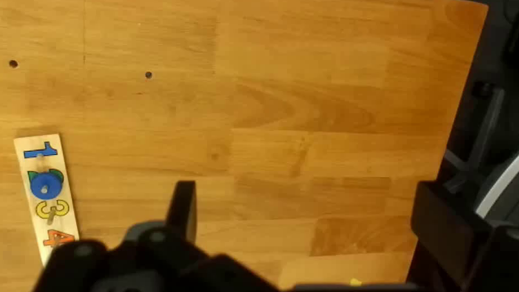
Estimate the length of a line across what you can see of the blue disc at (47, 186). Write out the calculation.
True span ~ 4.0 cm
Endpoints: (30, 186), (61, 186)
Apparent span = 61 - 30 = 31 px
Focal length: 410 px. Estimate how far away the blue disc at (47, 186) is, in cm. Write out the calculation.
Distance = focal length * true span / apparent span = 410 * 4.0 / 31 = 52.9 cm
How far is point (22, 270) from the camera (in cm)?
58.3
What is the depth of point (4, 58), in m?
0.486
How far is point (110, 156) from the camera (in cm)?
55.9
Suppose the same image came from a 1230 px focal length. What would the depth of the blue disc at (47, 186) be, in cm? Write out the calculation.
Distance = focal length * true span / apparent span = 1230 * 4.0 / 31 = 158.7 cm
